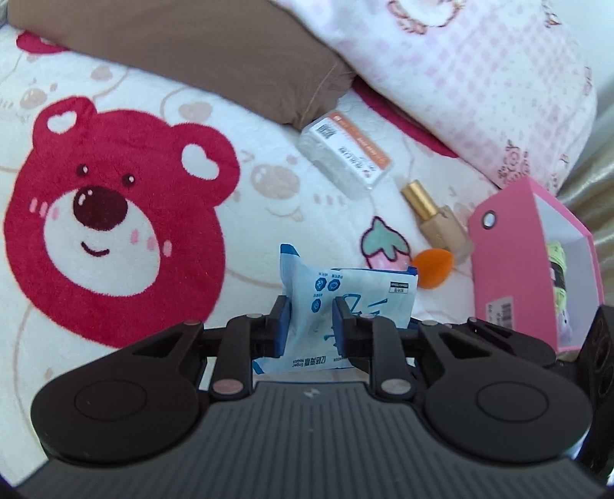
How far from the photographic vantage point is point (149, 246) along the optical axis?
0.20m

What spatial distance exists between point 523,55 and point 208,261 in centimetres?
50.5

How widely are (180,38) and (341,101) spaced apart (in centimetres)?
21.5

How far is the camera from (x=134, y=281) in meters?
0.19

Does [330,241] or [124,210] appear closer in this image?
[124,210]

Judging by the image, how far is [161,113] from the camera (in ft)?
0.80

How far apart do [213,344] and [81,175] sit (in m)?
0.22

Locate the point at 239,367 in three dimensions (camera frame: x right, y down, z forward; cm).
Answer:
(-1.9, 3.5, 6.9)

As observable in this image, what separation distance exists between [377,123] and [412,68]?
0.10m

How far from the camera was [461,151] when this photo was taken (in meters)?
0.38

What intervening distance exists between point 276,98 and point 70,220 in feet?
0.77

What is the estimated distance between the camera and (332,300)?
0.488 ft

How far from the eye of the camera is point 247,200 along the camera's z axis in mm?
250

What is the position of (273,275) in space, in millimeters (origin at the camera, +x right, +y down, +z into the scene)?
(-30, 32, 233)

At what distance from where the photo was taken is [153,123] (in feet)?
0.78

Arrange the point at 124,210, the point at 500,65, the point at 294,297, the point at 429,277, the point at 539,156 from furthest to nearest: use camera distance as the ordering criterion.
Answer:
the point at 539,156
the point at 500,65
the point at 429,277
the point at 124,210
the point at 294,297

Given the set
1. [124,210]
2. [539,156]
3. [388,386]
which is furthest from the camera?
[539,156]

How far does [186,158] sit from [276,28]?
0.16m

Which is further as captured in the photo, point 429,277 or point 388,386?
point 429,277

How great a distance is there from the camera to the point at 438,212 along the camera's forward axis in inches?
11.99

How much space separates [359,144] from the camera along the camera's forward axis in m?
0.28

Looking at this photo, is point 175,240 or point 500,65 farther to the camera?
point 500,65

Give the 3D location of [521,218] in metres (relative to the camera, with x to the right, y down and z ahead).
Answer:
(0.241, -0.020, 0.262)
